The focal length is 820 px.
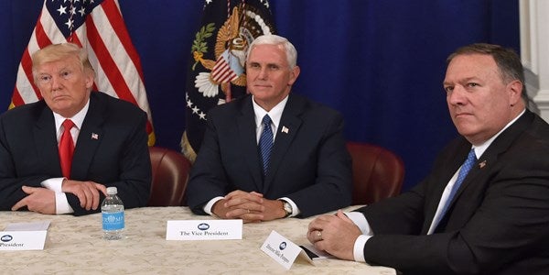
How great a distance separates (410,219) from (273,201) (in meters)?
0.55

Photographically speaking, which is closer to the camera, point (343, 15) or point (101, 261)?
point (101, 261)

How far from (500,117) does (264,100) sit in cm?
144

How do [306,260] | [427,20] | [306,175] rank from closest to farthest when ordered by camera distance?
[306,260], [306,175], [427,20]

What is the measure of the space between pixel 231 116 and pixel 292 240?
1.19m

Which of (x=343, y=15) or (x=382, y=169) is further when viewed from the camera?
(x=343, y=15)

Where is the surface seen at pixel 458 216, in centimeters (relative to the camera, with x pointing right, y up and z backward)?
(64, -27, -282)

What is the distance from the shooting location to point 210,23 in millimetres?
4988

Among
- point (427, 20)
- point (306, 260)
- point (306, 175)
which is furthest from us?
point (427, 20)

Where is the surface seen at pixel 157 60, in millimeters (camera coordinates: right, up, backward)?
(-780, 511, -5453)

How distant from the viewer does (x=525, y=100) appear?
2.88 meters

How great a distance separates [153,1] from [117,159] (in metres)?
1.92

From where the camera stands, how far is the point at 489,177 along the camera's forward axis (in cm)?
276

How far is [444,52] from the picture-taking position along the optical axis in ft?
17.2

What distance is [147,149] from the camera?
3838 mm

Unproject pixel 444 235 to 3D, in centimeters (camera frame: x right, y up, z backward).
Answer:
(55, -32, -265)

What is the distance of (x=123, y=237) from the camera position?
295 centimetres

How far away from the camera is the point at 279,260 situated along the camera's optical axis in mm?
2590

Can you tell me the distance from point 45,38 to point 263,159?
5.96 ft

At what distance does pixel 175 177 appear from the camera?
4000 mm

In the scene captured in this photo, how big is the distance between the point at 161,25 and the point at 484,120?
120 inches

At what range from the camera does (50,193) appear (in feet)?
11.1

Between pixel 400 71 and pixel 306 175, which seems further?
pixel 400 71
